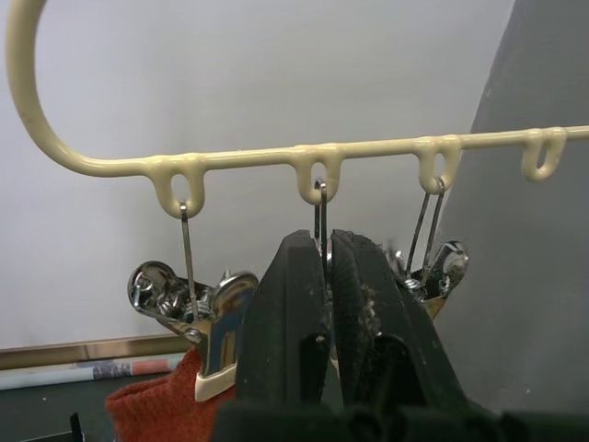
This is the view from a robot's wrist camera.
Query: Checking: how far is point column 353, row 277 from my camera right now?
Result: 8 centimeters.
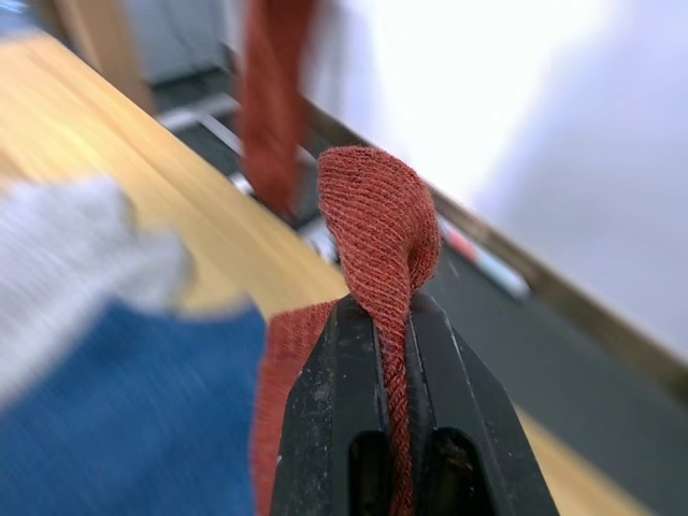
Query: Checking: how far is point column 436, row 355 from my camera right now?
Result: 7 centimeters.
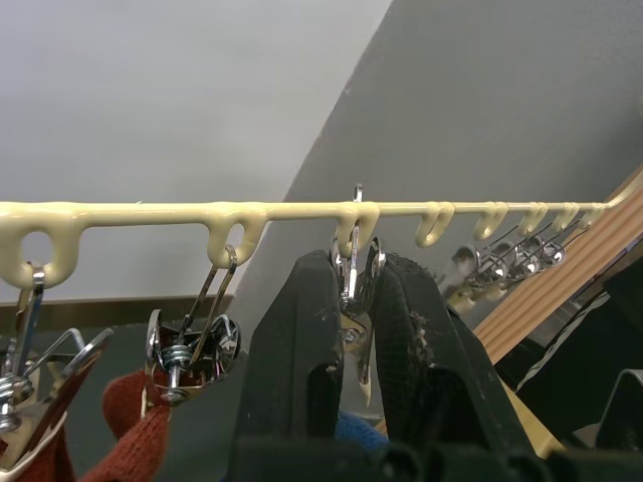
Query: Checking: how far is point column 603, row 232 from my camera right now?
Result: 37 centimeters.
